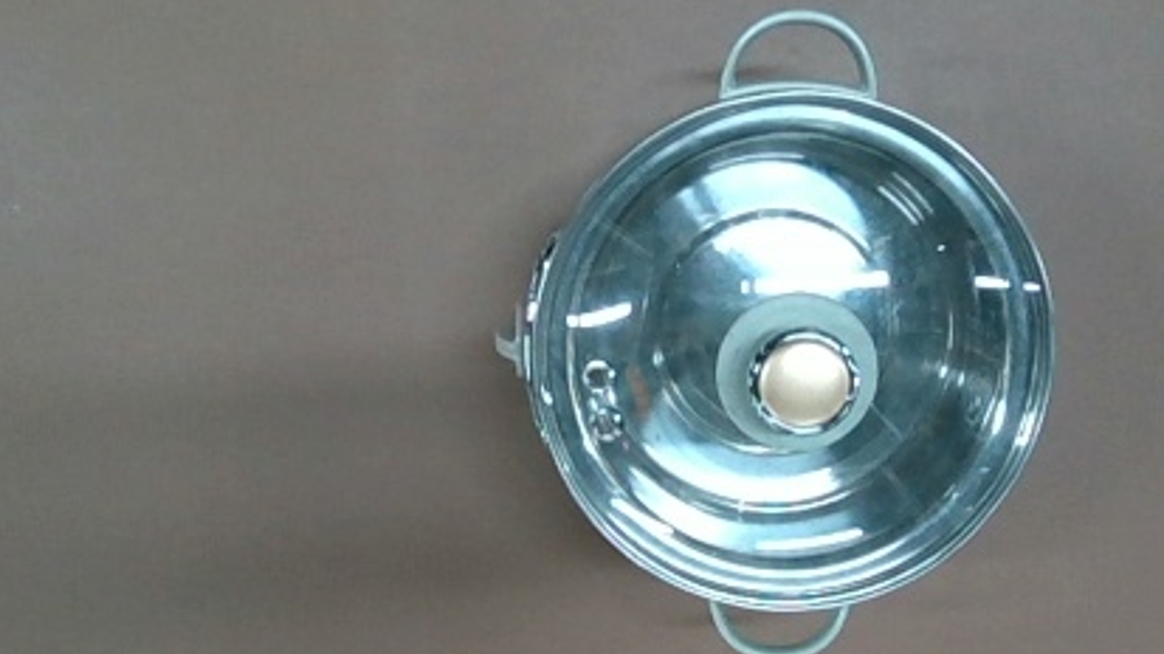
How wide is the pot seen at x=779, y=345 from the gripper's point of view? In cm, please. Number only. 24.5
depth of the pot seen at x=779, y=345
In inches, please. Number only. 18.3
